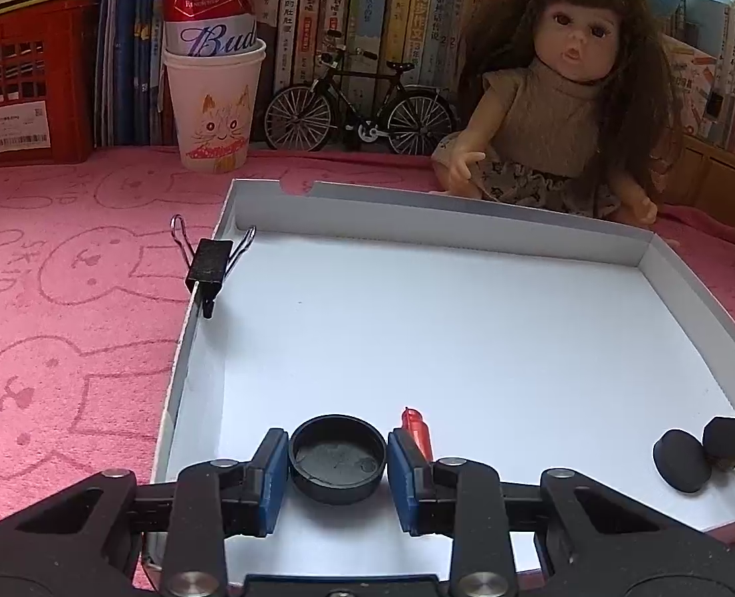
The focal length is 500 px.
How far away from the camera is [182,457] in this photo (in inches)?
5.69

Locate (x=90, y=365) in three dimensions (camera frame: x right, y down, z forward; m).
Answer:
(-0.122, 0.029, 0.194)

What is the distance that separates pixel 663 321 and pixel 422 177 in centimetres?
22.6

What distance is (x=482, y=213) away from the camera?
12.18 inches

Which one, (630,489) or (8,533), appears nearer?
(8,533)

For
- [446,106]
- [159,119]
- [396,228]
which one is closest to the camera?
[396,228]

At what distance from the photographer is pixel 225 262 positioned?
0.207 m

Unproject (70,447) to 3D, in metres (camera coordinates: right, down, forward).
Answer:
(-0.113, 0.056, 0.159)

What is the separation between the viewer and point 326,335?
0.232m

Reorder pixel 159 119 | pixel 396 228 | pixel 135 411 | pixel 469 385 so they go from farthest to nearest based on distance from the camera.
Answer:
pixel 159 119 > pixel 396 228 > pixel 469 385 > pixel 135 411

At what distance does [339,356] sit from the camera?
22.2 centimetres

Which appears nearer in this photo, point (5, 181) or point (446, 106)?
point (5, 181)

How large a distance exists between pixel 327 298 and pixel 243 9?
21.5 cm

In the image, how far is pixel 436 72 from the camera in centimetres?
42.3

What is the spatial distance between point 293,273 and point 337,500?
0.140 meters

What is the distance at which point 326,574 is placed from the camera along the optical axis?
0.460 ft

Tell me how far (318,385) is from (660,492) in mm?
163

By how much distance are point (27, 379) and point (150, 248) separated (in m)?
0.115

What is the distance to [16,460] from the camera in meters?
0.148

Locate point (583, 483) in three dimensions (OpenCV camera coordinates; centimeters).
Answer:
(4.4, 3.7, 8.9)

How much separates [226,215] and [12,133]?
0.272 m

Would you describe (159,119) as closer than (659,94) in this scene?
No

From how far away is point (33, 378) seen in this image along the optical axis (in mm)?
180
